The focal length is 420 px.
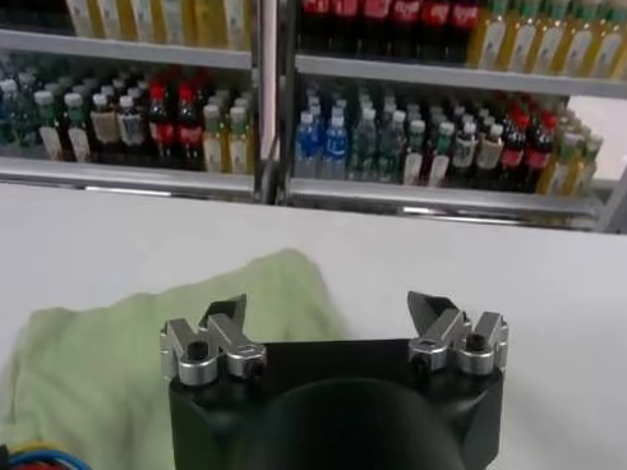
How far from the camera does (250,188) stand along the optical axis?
3.670ft

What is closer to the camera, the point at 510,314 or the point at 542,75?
the point at 510,314

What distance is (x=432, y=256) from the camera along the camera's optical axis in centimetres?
30.4

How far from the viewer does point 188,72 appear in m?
1.24

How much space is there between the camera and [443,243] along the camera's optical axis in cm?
31.7

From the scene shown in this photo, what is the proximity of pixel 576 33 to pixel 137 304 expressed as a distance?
1139 millimetres

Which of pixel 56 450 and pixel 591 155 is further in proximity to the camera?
pixel 591 155

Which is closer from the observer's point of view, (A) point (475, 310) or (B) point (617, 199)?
(A) point (475, 310)

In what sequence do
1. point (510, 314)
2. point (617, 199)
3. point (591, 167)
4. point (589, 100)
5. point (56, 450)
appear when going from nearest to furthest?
point (56, 450) → point (510, 314) → point (617, 199) → point (591, 167) → point (589, 100)

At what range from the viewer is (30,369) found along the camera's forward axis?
0.21 metres

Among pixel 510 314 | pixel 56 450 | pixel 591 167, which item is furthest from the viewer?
pixel 591 167

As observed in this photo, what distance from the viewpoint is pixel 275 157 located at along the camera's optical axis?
110.2 cm

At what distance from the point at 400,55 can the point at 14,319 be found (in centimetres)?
100.1

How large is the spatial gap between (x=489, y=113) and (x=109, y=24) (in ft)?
3.32

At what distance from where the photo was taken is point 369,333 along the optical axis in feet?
0.79

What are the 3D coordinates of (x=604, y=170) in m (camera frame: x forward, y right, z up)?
(1.631, 1.174, 0.260)

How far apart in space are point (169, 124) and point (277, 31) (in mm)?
392

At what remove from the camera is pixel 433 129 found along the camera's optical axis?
3.753 ft

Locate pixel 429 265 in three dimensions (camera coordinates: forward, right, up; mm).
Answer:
(295, 83, -21)

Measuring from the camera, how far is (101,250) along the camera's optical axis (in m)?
0.29

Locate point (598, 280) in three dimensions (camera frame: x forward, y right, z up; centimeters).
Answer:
(29.2, 20.6, -3.3)

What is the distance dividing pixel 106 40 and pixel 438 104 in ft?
2.94

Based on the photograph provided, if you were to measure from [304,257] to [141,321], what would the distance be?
0.355ft
